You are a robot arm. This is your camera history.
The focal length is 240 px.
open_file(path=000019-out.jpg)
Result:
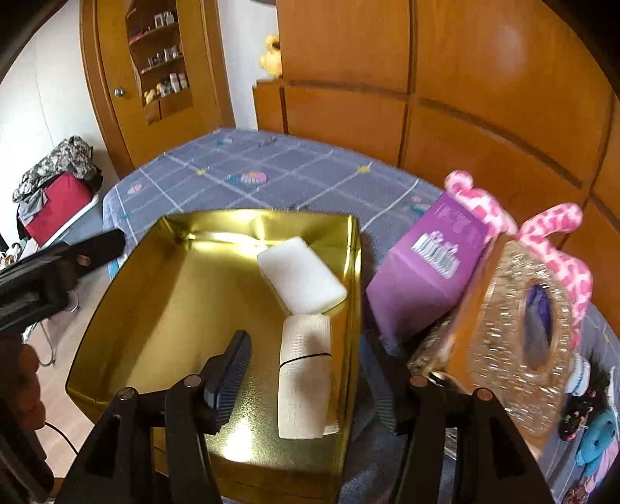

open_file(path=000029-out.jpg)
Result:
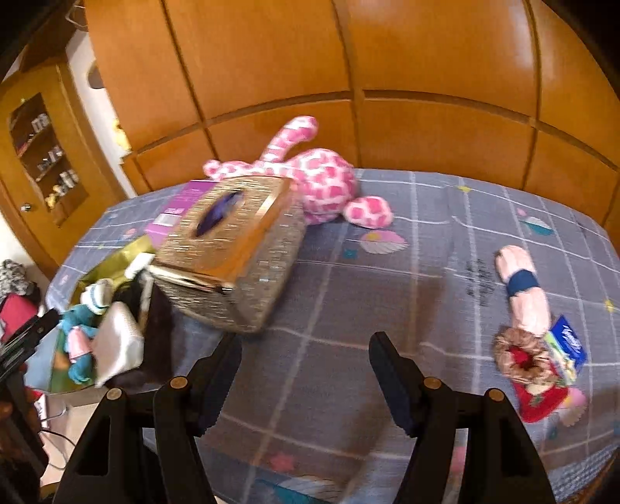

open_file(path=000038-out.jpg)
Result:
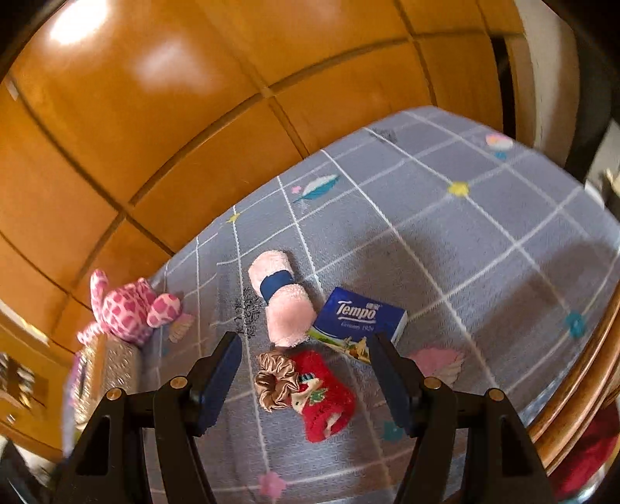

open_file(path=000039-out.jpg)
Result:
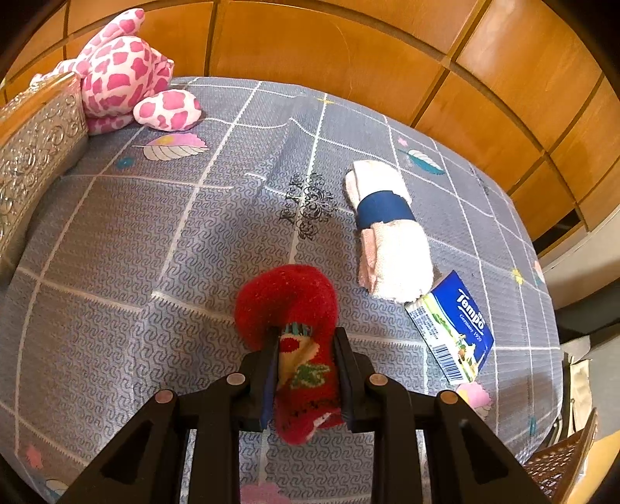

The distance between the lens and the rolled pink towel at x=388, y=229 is 0.15 m.
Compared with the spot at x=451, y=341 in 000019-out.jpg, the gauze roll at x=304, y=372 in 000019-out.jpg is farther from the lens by 0.06 m.
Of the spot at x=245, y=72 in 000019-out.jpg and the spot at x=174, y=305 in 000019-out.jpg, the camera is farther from the spot at x=245, y=72 in 000019-out.jpg.
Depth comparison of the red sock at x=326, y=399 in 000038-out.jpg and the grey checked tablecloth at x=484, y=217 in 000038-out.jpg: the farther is the grey checked tablecloth.
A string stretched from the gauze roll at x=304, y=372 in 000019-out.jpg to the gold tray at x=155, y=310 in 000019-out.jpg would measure 0.20 m.
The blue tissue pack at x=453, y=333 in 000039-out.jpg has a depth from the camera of 0.13 m.
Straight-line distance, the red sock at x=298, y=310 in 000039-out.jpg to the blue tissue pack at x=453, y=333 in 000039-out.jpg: 0.11 m.
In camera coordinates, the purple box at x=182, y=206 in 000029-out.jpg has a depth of 0.28 m.
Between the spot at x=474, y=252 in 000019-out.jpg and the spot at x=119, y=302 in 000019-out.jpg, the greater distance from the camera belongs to the spot at x=119, y=302 in 000019-out.jpg.
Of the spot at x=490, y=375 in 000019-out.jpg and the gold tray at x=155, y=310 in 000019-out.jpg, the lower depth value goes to the spot at x=490, y=375 in 000019-out.jpg.
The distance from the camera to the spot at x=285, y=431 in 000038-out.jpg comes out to 0.18 m.
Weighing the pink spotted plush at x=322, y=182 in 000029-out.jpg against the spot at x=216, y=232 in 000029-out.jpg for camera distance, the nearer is the spot at x=216, y=232 in 000029-out.jpg.
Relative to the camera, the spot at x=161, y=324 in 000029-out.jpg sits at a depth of 0.25 m.
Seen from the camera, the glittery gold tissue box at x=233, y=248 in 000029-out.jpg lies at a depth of 0.19 m.
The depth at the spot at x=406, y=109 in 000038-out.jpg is 0.44 m.
